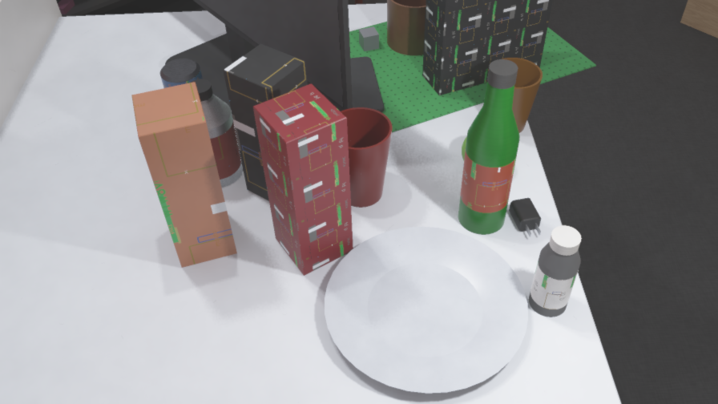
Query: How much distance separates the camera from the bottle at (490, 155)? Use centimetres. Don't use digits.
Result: Seventy-seven centimetres.
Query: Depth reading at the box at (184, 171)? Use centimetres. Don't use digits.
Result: Seventy-four centimetres.
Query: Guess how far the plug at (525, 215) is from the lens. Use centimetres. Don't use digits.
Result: Eighty-five centimetres.
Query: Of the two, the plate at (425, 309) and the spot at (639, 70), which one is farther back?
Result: The spot at (639, 70).
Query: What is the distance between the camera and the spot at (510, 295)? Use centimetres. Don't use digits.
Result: Seventy-eight centimetres.
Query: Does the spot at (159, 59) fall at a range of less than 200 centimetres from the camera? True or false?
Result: True.
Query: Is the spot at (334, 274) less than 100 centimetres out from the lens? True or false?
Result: True.
